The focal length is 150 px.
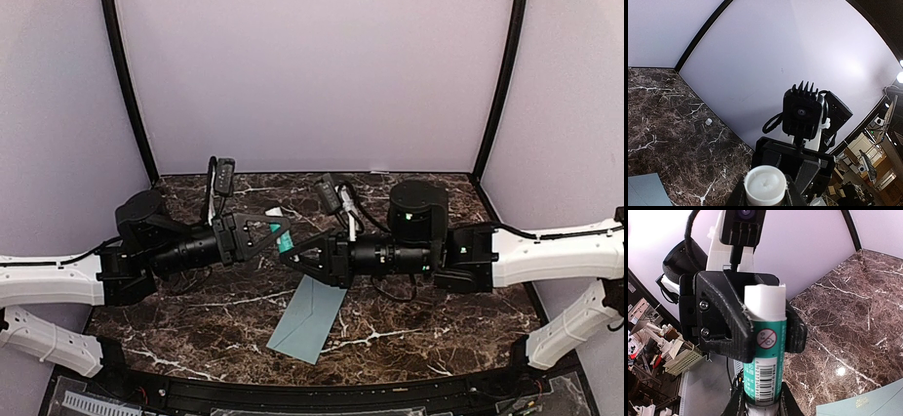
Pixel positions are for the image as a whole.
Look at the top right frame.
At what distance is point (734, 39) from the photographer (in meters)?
0.733

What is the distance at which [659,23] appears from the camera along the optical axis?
1.541 ft

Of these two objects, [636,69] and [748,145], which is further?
[748,145]

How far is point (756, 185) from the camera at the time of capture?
2.67 inches

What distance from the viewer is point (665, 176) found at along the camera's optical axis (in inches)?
11.78

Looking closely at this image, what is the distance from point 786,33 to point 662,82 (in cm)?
64.9

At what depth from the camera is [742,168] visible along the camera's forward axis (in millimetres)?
559

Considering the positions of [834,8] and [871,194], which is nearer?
[834,8]

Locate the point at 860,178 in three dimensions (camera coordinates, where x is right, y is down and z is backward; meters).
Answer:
(3.593, 2.726, -4.084)

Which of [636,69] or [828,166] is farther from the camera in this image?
[636,69]

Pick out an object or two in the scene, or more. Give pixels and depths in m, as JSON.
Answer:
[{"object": "small white cap", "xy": [708, 122], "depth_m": 0.618}]

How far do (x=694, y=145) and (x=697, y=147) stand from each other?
0.053 feet

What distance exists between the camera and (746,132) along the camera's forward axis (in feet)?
2.614

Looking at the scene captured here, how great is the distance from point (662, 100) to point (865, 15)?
284.0cm

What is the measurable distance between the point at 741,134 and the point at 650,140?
512 millimetres

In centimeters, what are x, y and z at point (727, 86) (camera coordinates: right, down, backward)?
(-18.6, -9.1, -78.1)

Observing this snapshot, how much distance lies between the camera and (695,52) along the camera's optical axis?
79.2 centimetres

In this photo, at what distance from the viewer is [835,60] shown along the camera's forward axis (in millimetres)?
649
